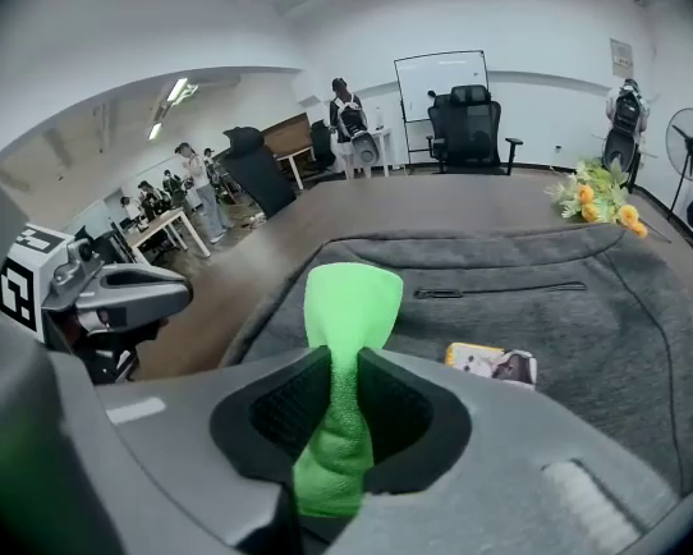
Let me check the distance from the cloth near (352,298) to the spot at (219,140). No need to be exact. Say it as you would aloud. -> twenty-one feet
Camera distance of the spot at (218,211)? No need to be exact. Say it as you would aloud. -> nine feet
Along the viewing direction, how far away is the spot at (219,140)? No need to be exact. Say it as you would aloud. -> thirteen feet
